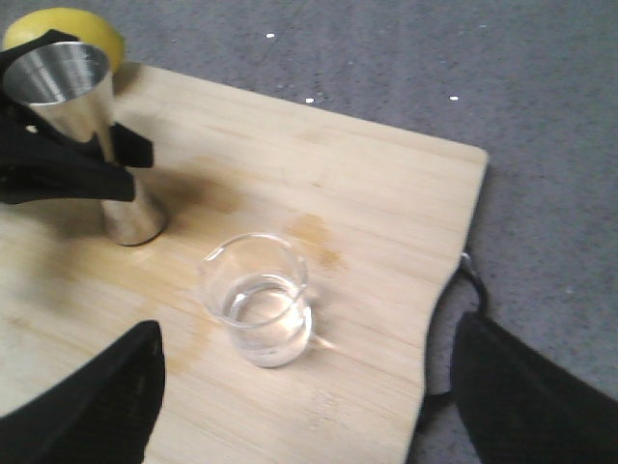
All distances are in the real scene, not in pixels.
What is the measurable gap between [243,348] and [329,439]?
0.064 m

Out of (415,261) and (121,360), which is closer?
(121,360)

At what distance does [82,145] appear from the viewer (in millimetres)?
240

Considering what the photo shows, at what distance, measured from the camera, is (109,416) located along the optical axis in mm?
84

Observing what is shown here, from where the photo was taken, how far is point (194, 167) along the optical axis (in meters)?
0.337

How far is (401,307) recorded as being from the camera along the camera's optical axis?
26.6 cm

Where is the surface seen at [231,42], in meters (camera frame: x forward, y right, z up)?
(0.454, -0.078, 0.171)

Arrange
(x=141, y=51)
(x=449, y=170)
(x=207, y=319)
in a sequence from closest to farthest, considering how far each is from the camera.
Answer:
(x=207, y=319) < (x=449, y=170) < (x=141, y=51)

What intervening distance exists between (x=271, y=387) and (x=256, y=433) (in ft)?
0.075

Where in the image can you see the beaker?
(258, 301)

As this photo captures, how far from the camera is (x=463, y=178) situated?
1.043 ft

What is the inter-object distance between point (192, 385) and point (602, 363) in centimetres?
22.0

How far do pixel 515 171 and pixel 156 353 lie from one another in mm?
306

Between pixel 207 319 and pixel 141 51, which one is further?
pixel 141 51

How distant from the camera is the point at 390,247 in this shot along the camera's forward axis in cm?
28.9

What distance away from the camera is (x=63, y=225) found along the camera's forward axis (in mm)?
314

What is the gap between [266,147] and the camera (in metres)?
0.345

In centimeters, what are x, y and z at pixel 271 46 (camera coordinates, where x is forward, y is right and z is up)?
(44.6, -3.8, 16.4)
